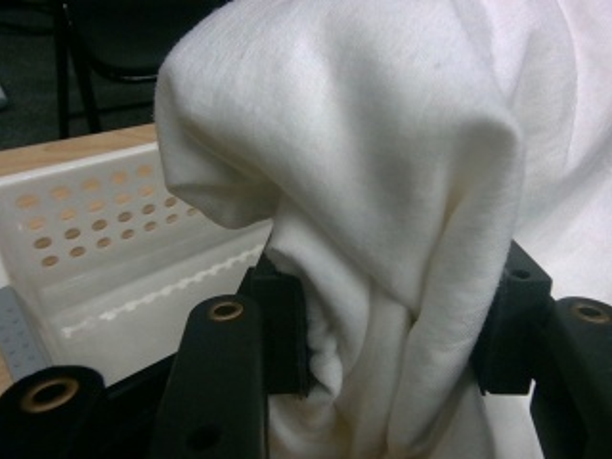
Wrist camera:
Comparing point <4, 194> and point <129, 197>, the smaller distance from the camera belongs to point <4, 194>.
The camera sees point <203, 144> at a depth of 75 mm.
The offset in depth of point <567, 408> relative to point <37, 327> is -131 mm.
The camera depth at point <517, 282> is 69 mm.
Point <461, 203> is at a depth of 66 mm.
